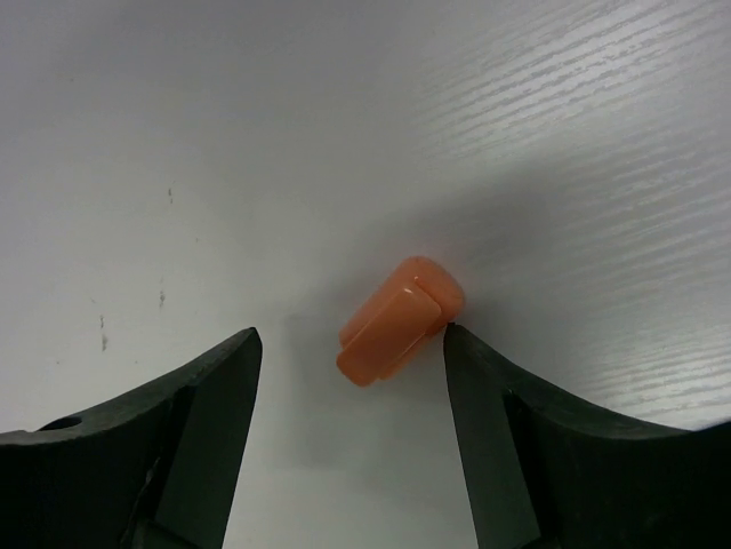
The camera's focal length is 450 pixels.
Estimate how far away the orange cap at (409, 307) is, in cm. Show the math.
True span: about 4.6 cm
Opposite edges: (344, 373), (446, 271)
Span in pixels = sqrt((446 - 344)^2 + (373 - 271)^2) = 144 px
Distance from the camera = focal length * true span / span in pixels = 450 * 4.6 / 144 = 14.4 cm
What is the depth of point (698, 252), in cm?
12.1
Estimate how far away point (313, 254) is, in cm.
15.7
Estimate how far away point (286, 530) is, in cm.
19.5
